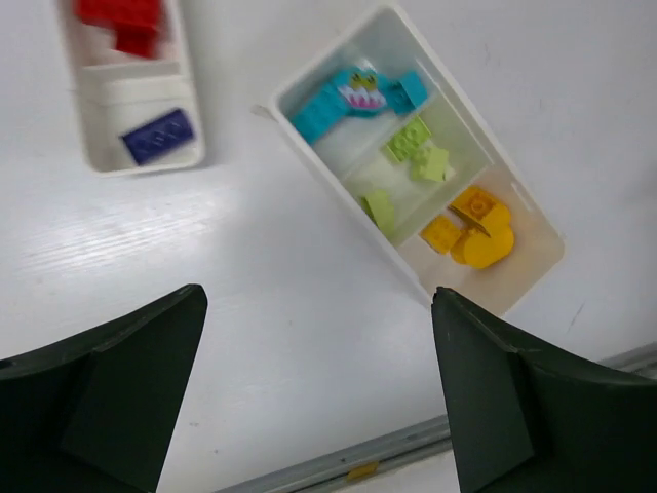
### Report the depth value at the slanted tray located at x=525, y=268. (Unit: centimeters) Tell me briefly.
Maybe 41.7 centimeters.

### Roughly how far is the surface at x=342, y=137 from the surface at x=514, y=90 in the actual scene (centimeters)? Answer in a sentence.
I get 21.3 centimeters.

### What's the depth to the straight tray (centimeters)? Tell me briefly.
Depth: 38.2 centimeters.

